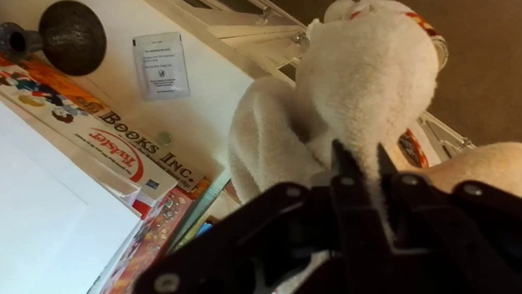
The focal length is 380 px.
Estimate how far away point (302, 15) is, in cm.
147.1
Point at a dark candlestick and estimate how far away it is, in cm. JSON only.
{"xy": [73, 37], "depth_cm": 47.1}
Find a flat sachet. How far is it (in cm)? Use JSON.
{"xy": [162, 67], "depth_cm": 46.9}
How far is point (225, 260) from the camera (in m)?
0.091
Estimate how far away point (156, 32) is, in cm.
46.1
